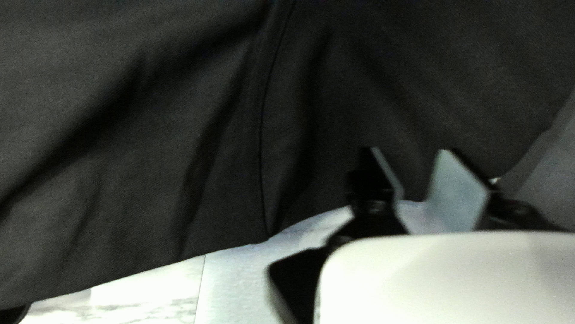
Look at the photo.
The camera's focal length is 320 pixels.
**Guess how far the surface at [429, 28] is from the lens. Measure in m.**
0.139 meters

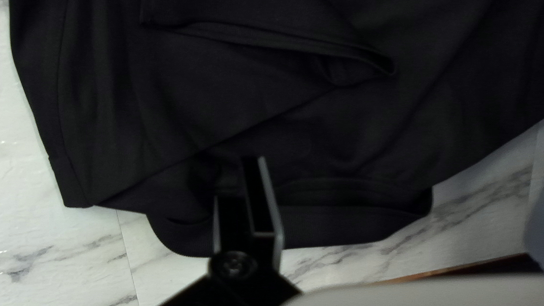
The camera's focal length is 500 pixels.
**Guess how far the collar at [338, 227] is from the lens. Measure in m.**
0.341 meters

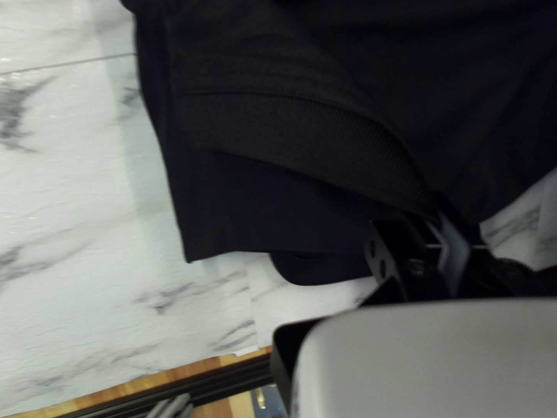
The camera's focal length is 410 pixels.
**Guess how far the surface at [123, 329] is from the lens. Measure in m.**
0.340 meters

